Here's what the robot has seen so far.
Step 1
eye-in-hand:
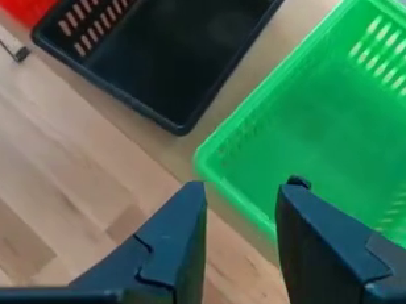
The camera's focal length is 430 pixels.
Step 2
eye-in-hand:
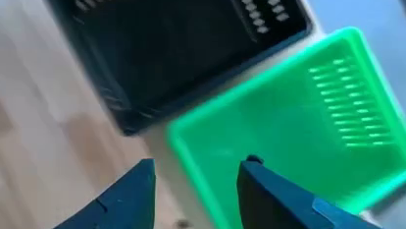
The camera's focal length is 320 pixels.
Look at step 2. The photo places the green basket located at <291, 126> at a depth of 29 cm.
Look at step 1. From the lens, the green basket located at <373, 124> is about 29 cm away.
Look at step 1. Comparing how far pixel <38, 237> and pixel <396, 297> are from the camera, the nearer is pixel <396, 297>.
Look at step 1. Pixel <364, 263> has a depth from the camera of 7 cm.
